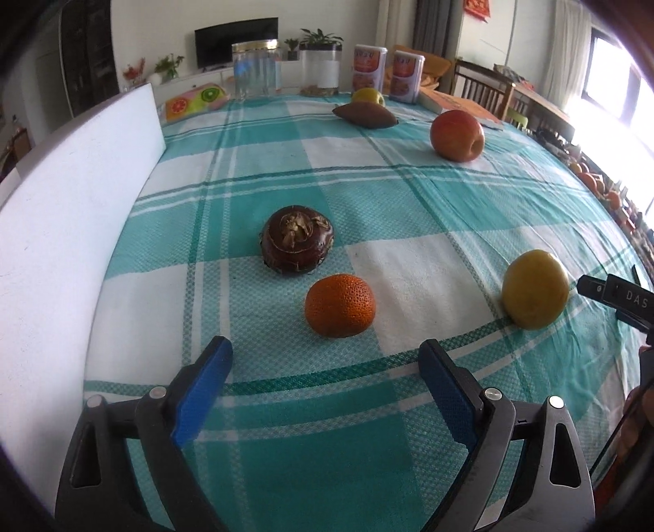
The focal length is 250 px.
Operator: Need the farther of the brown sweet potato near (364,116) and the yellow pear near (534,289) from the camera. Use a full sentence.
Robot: Between the brown sweet potato near (364,116) and the yellow pear near (534,289), the one lying at greater depth is the brown sweet potato.
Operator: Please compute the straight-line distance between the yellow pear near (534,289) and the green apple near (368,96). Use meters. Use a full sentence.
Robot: Measured point to point, the yellow pear near (534,289) and the green apple near (368,96) are 0.336 metres apart.
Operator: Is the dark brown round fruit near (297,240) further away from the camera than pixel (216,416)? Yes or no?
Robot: yes
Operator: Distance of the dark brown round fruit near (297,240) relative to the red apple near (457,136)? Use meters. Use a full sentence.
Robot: A string stretched from the red apple near (457,136) to the dark brown round fruit near (297,240) would measure 0.226 metres.
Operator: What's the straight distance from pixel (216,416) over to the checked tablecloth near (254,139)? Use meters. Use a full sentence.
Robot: Pixel (216,416) and the checked tablecloth near (254,139) sit about 0.278 metres from each other.
